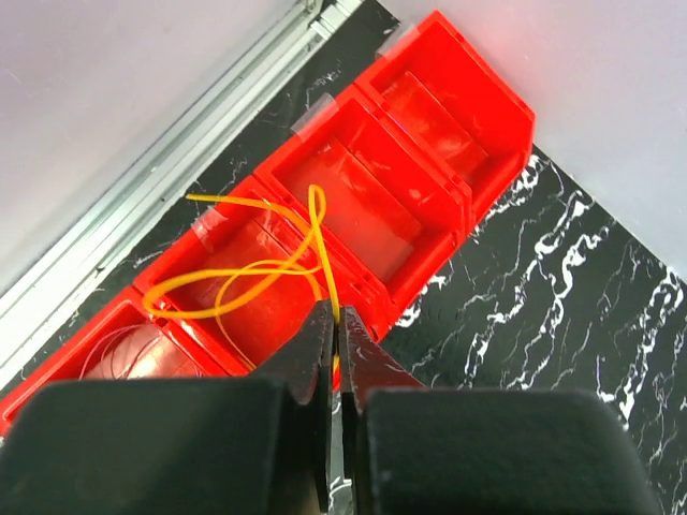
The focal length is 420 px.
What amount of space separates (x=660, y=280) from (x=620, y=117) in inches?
9.35

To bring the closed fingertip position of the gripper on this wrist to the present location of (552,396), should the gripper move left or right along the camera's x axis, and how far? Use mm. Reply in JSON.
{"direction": "right", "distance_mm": 19}

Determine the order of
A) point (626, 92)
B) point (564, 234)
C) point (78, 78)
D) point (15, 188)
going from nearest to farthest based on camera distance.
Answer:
point (78, 78) < point (15, 188) < point (626, 92) < point (564, 234)

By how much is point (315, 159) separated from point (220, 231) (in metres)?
0.14

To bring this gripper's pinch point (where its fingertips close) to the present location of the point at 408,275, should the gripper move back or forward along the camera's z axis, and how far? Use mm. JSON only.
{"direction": "forward", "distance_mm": 241}

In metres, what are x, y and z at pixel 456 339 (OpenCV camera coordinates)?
(0.117, 0.082, 0.437)

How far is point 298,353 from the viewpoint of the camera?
0.10m

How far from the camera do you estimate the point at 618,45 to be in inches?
13.70

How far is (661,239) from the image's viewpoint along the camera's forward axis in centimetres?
49.4

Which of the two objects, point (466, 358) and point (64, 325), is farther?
point (466, 358)

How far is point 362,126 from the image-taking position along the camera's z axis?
38.2 centimetres

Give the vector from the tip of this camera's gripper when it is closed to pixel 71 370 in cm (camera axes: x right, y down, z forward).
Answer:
(-19.3, 5.9, 14.6)

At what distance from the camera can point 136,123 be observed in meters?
0.38

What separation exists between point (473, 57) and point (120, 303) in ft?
1.22

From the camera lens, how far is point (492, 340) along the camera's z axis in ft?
1.47

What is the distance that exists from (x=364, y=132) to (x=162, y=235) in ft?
0.68

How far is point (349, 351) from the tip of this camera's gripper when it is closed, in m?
0.05

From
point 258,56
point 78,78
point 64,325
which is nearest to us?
point 78,78

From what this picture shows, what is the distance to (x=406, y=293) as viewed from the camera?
0.38 metres

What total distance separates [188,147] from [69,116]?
0.14 metres

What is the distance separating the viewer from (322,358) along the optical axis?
9.3 cm

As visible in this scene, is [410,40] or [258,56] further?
[258,56]

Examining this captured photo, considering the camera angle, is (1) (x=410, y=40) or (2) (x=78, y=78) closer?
(2) (x=78, y=78)

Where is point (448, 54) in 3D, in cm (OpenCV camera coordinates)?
(10.1, -20.4, 40.8)

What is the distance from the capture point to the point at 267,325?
0.39 metres

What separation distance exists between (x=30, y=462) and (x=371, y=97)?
36.8 centimetres

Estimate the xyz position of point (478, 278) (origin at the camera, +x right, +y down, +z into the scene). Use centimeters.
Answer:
(14.4, 1.8, 45.3)
